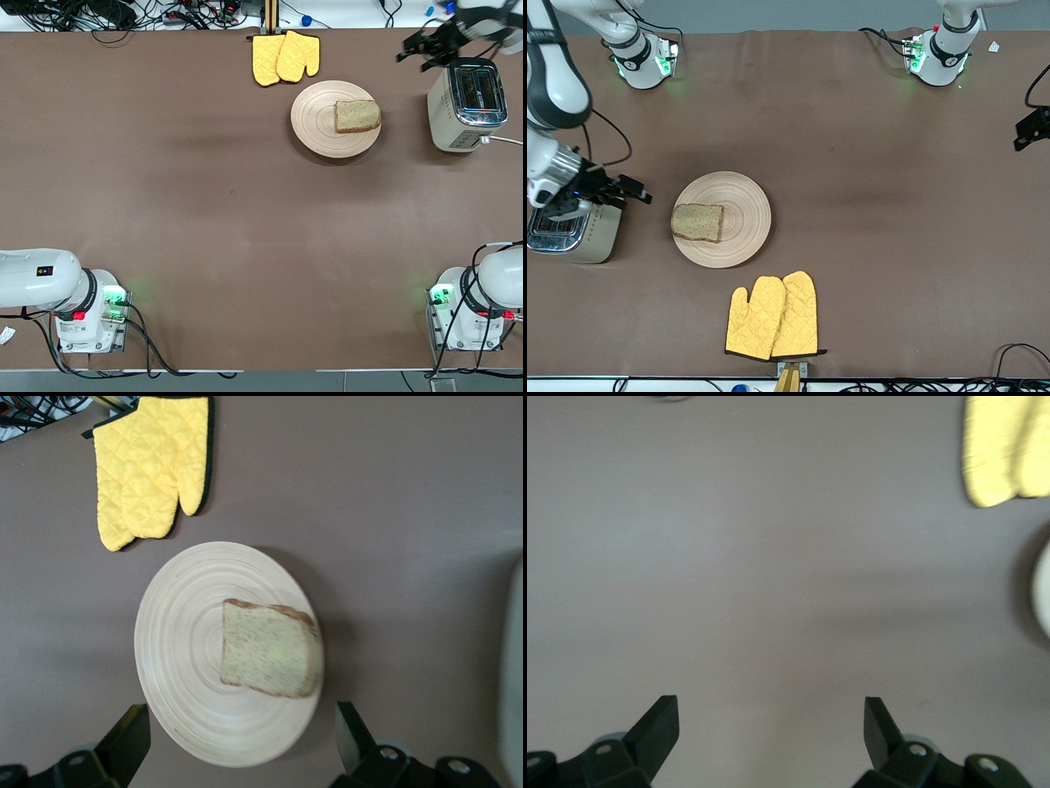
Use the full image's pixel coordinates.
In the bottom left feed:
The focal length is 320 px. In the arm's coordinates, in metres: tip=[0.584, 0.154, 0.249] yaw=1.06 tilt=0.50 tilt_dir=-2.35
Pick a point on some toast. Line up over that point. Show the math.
Toast: at (268, 648)
Where the gripper would land: (348, 642)
Offset right in the picture ~ -0.086 m
Offset up in the picture ~ -0.006 m
Picture right, in the arm's axes = (cos(yaw), sin(yaw)) = (cos(1.06), sin(1.06)) = (0.489, 0.872)
Picture up, in the arm's axes = (-sin(yaw), cos(yaw)) = (-0.872, 0.489)
Move = offset right * picture right + offset up * picture up = -0.086 * (0.489, 0.872) + (-0.006) * (-0.872, 0.489) = (-0.037, -0.078) m
Goal = tip + move = (0.584, 0.154) + (-0.037, -0.078) = (0.547, 0.076) m
Distance to move = sqrt((-0.037)**2 + (-0.078)**2) = 0.086 m
Lined up before the move (within 0.02 m)? 0.086 >= 0.02, so no
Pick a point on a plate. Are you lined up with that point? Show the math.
Plate: at (188, 657)
Where the gripper would land: (348, 642)
Offset right in the picture ~ -0.237 m
Offset up in the picture ~ -0.034 m
Picture right, in the arm's axes = (cos(yaw), sin(yaw)) = (cos(1.06), sin(1.06)) = (0.489, 0.872)
Picture up, in the arm's axes = (-sin(yaw), cos(yaw)) = (-0.872, 0.489)
Move = offset right * picture right + offset up * picture up = -0.237 * (0.489, 0.872) + (-0.034) * (-0.872, 0.489) = (-0.086, -0.223) m
Goal = tip + move = (0.584, 0.154) + (-0.086, -0.223) = (0.498, -0.069) m
Distance to move = sqrt((-0.086)**2 + (-0.223)**2) = 0.239 m
Lined up (within 0.02 m)? 0.239 >= 0.02, so no
